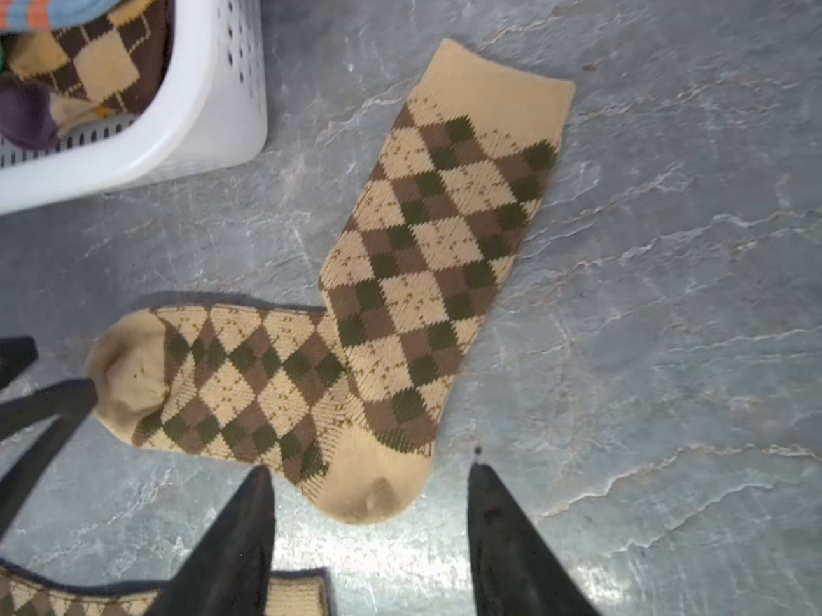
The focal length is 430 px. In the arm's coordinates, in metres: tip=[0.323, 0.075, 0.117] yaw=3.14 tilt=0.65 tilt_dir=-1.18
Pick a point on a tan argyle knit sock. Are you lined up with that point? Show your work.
Tan argyle knit sock: pixel (315, 395)
Going straight down, the gripper lands at: (430, 407)
Offset right in the image ≈ -0.057 m
Offset up in the image ≈ 0.000 m
Image right, in the arm's axes = (cos(yaw), sin(yaw)) = (cos(3.14), sin(3.14)) = (-1.000, 0.002)
Image up, in the arm's axes = (-sin(yaw), cos(yaw)) = (-0.002, -1.000)
Move = offset right * image right + offset up * image up = -0.057 * (-1.000, 0.002) + 0.000 * (-0.002, -1.000) = (0.057, 0.000) m
Goal = tip + move = (0.323, 0.075) + (0.057, 0.000) = (0.380, 0.075) m
Distance to move = sqrt(0.057^2 + 0.000^2) = 0.057 m
Lined up (within 0.02 m)? 0.057 >= 0.02, so no
